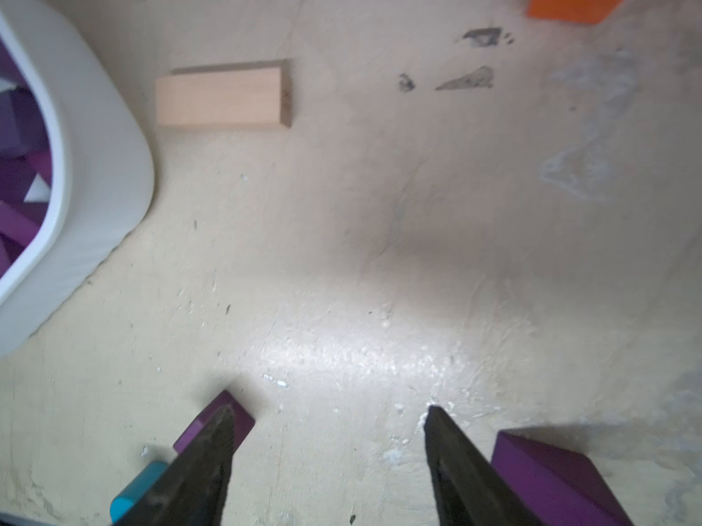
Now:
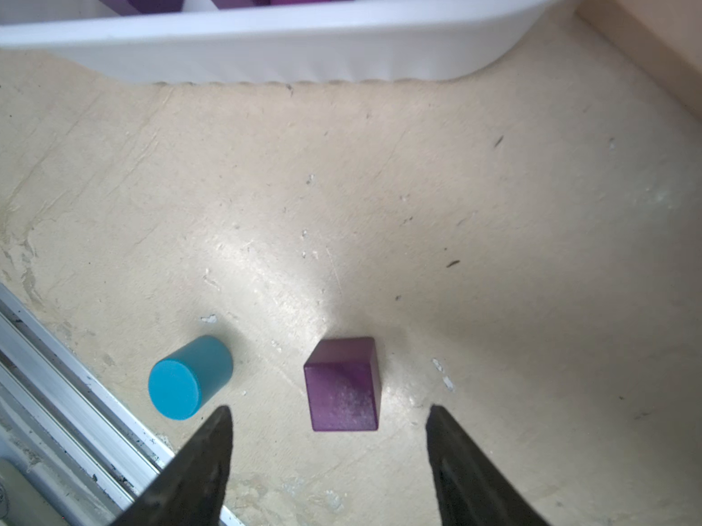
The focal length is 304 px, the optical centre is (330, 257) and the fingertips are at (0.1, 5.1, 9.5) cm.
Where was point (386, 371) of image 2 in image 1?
[250, 405]
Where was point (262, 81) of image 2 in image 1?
[69, 293]
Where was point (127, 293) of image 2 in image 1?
[97, 471]
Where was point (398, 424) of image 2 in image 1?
[280, 432]
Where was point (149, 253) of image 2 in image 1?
[91, 435]
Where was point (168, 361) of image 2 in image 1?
[118, 499]
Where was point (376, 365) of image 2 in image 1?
[241, 405]
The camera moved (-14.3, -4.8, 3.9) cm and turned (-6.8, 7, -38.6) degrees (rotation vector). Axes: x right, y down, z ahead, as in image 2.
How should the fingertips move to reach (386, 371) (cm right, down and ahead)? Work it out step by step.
Same point in image 1: (250, 405)
Lens distortion: small
Without the rotation = (250, 405) rotated by (6.8, -7, 38.6) degrees = (149, 278)
Disparity in x = 149 - 386 = -237 px
Pixels from centre = 149 - 330 = -181 px
Depth = (focal length * move right - pixels from centre * move ahead) / disparity = (304 * (-14.3) - (-181) * 3.9) / (-237) = (-4347.2 - (-705.9)) / (-237) = -3641.3 / (-237) = 15.4 cm
Right of the camera ~ 2.8 cm
Down from the camera ~ 5.4 cm
Offset = (right, down, depth) - fingertips = (2.8, 5.4, 15.4) - (0.1, 5.1, 9.5) = (2.7, 0.3, 5.9) cm
Is that point where the fingertips would close? no
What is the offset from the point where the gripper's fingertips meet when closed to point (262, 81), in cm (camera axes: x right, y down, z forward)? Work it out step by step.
Same point in image 1: (69, 293)
Lens distortion: small
Without the rotation = (69, 293) rotated by (6.8, -7, 38.6) degrees = (44, 52)
Disparity in x = 44 - 262 = -218 px
Pixels from centre = 44 - 330 = -286 px
Depth = (focal length * move right - pixels from centre * move ahead) / disparity = (304 * (-14.3) - (-286) * 3.9) / (-218) = (-4347.2 - (-1115.4)) / (-218) = -3231.8 / (-218) = 14.8 cm
Right of the camera ~ -3.3 cm
Down from the camera ~ -8.0 cm
Offset = (right, down, depth) - fingertips = (-3.3, -8.0, 14.8) - (0.1, 5.1, 9.5) = (-3.4, -13.1, 5.3) cm
Is that point where the fingertips would close? no
